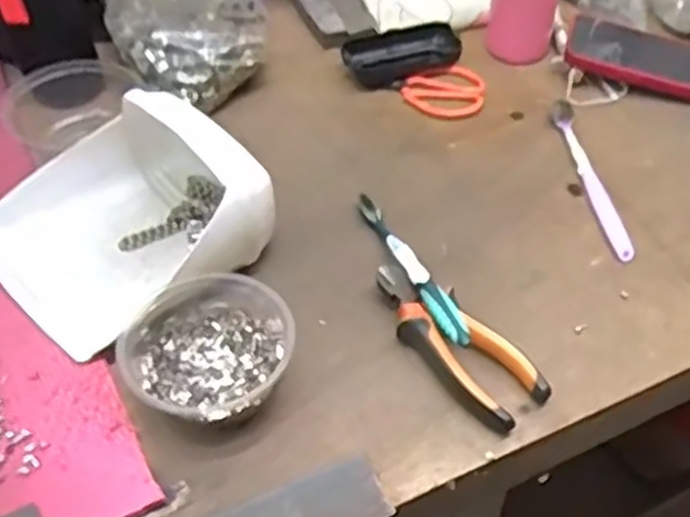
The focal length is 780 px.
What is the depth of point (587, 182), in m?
0.656
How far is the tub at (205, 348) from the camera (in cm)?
52.0
